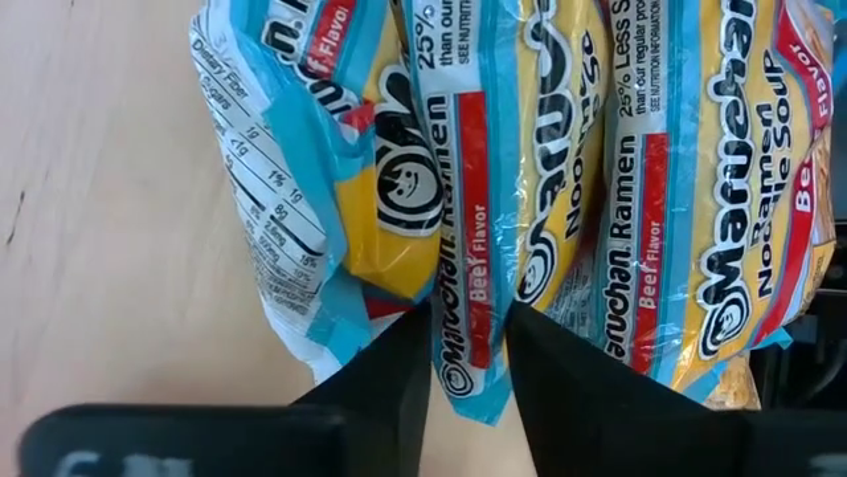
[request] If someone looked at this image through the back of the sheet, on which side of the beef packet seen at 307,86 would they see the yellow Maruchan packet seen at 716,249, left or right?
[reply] Left.
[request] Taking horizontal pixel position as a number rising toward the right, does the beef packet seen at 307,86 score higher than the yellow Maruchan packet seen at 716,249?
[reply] No.
